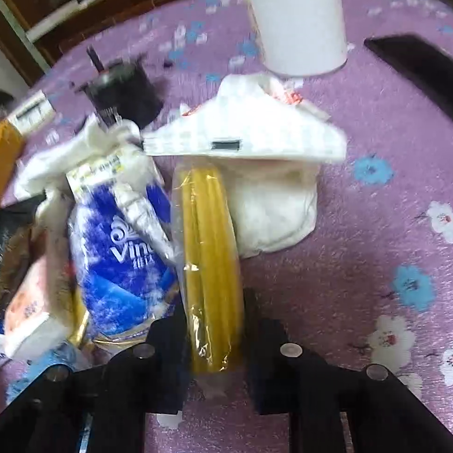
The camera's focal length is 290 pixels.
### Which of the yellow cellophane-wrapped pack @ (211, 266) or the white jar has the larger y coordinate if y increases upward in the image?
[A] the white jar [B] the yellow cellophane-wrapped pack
[A] the white jar

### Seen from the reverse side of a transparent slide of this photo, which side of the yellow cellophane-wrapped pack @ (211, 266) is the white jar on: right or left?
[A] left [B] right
[A] left

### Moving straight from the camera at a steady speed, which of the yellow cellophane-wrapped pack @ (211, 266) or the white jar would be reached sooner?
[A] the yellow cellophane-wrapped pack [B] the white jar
[A] the yellow cellophane-wrapped pack

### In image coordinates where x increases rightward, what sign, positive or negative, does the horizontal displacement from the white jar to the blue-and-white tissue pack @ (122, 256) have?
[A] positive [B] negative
[B] negative

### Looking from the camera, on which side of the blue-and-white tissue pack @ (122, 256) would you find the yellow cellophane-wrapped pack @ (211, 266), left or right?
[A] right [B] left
[A] right

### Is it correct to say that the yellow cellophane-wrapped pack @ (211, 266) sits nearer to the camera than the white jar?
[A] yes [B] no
[A] yes

